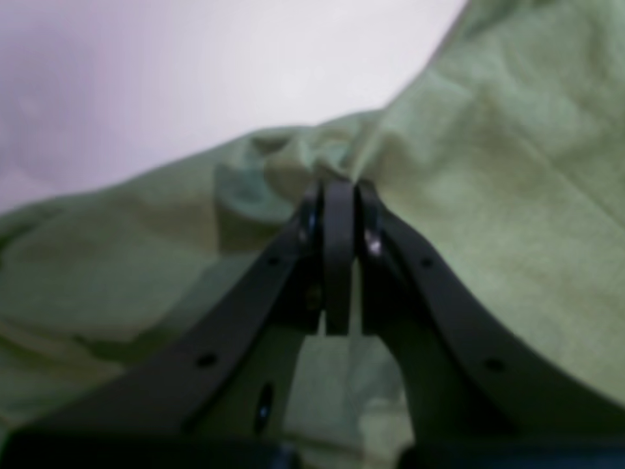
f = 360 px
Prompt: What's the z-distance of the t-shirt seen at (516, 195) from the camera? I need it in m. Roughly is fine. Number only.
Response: 0.13

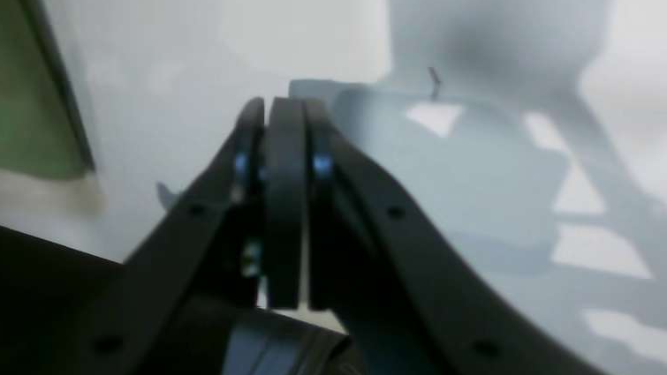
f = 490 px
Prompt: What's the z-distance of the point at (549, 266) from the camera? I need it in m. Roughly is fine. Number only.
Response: 0.14

